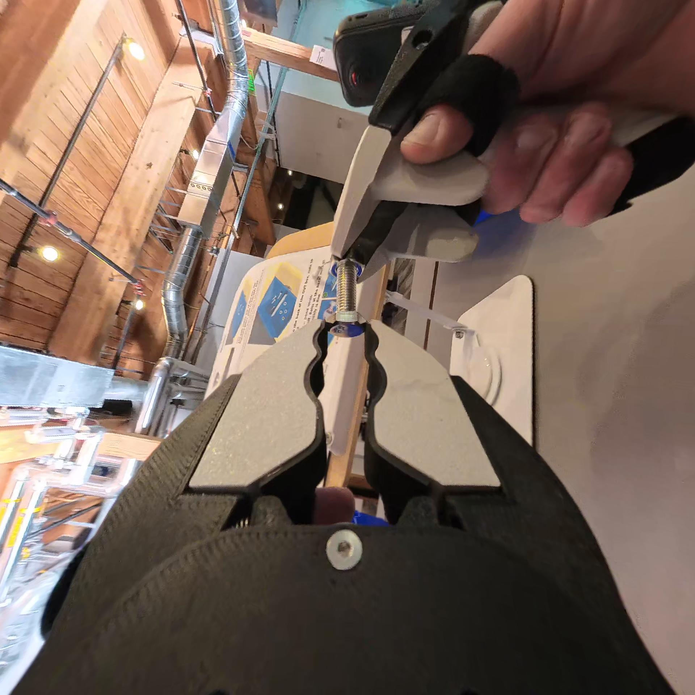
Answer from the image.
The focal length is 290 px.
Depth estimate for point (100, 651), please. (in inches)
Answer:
Maybe 1.5 in.
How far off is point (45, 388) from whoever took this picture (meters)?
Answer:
Depth: 1.807 m.
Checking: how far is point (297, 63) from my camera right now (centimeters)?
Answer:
The camera is 371.8 cm from point (297, 63).
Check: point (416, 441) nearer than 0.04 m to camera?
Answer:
no
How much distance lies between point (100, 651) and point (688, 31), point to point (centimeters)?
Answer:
Roughly 22.7 cm.
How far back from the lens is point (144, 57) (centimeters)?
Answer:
The depth is 278.8 cm.
